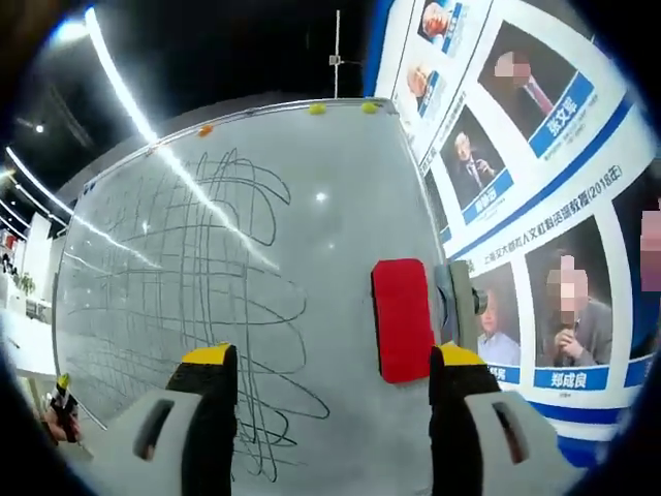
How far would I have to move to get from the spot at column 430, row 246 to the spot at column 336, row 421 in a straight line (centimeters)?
20.4 cm.
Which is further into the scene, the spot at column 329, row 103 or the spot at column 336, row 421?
The spot at column 329, row 103.
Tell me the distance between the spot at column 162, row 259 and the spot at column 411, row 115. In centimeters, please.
80.8 cm.
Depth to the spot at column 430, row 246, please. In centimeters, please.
21.9 cm.
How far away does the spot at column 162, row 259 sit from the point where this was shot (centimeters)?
21.7 cm.
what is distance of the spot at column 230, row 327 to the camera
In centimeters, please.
19.1 cm.
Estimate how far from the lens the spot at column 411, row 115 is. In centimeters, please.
62.1 cm.
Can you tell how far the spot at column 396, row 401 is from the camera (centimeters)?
16.5 cm.
